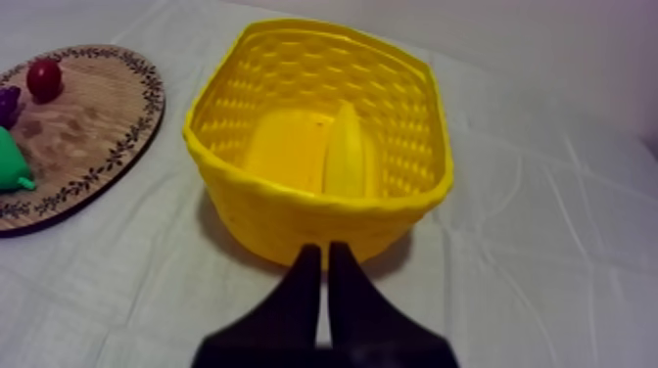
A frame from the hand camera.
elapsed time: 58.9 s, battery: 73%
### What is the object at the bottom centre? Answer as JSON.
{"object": "black gripper"}

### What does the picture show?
A gripper points toward a yellow basket with a yellow object inside, next to a round wooden board holding red, purple and green items on a white cloth.

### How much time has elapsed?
The elapsed time is 58.9 s.

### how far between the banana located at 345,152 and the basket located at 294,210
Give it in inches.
My estimate is 7.0 inches.

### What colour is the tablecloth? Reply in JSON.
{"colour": "white"}

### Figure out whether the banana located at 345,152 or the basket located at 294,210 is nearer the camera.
The basket is nearer the lens.

